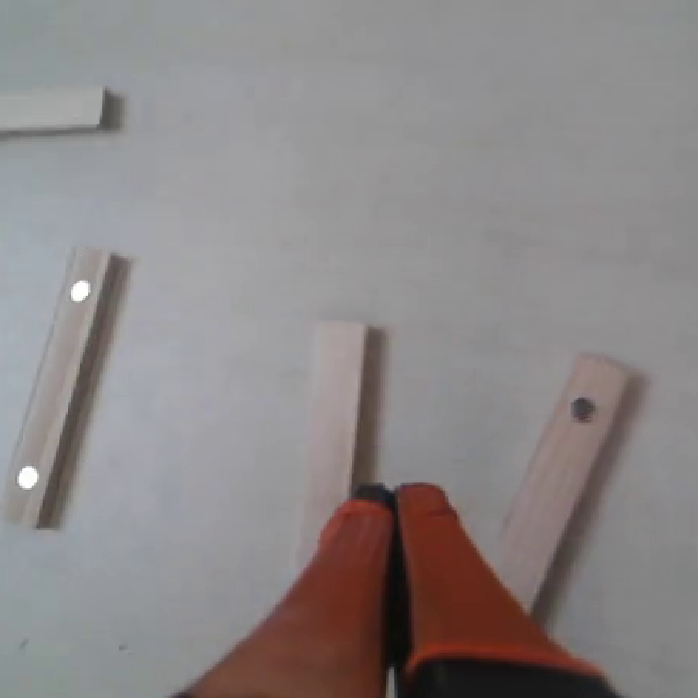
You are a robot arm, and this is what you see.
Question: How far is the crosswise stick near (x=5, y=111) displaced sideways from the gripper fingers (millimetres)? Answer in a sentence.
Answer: The TCP must translate sideways to align with the crosswise stick near (x=5, y=111), by 167 mm left.

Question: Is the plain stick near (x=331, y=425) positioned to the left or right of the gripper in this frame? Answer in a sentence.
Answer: To bring the tool in line with the plain stick near (x=331, y=425), nudge it left.

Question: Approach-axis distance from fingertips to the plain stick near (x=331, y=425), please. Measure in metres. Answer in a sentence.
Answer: To be level with the plain stick near (x=331, y=425), the gripper must still advance 0.144 m.

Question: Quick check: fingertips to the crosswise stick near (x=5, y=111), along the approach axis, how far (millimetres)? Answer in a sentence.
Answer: In the pointing direction, the distance still to close between the jaws and the crosswise stick near (x=5, y=111) is 245 mm.

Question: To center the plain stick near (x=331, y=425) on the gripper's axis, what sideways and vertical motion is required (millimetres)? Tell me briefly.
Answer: Go 23 mm left and 53 mm down.

